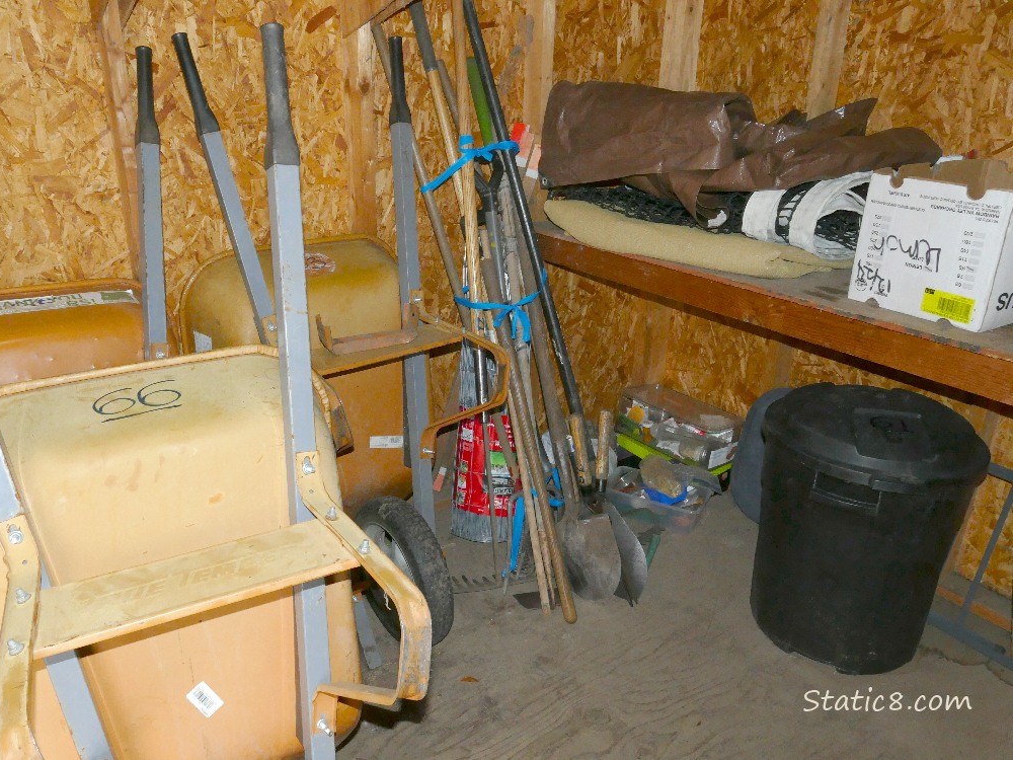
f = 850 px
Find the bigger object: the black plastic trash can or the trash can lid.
the black plastic trash can

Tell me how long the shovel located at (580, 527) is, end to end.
143cm

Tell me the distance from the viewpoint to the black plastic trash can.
191cm

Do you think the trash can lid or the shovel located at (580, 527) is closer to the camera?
the trash can lid

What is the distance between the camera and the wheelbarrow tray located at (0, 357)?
180cm

